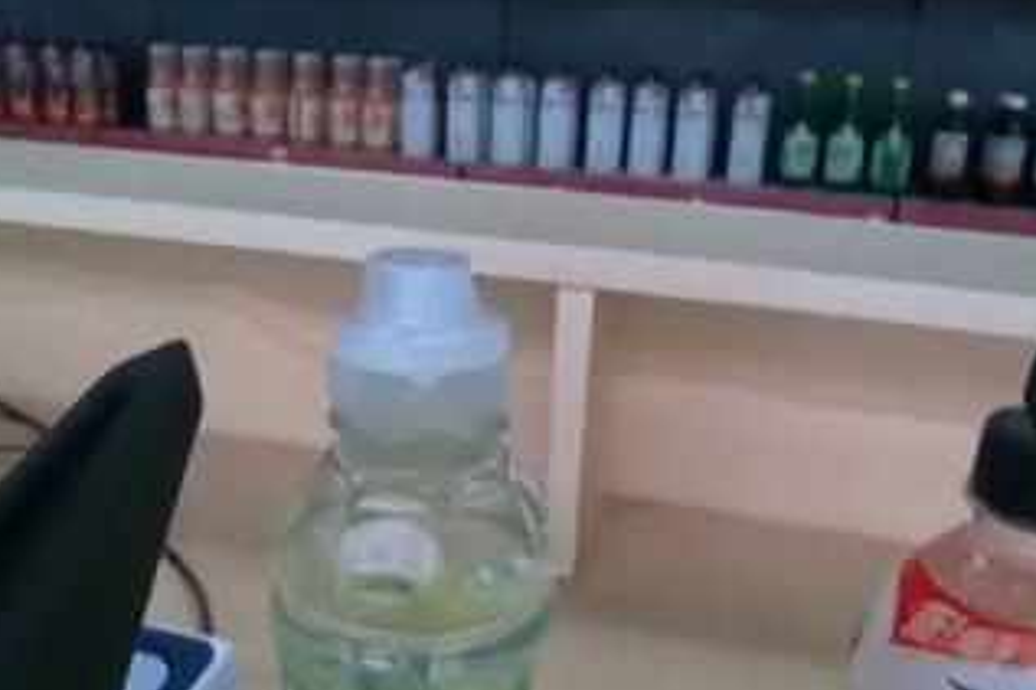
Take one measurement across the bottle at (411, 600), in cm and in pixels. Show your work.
Physical size ≈ 6.7 cm
Endpoints: (272, 600), (547, 600)
Apparent size = 547 - 272 = 275 px
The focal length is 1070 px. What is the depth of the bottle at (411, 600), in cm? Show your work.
Distance from the camera = focal length · physical size / apparent size = 1070 · 6.7 / 275 = 26.1 cm
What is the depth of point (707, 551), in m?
0.601
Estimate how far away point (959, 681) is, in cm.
26.6
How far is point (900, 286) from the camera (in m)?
0.450
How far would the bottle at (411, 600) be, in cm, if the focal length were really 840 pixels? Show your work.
Distance from the camera = focal length · physical size / apparent size = 840 · 6.7 / 275 = 20.5 cm
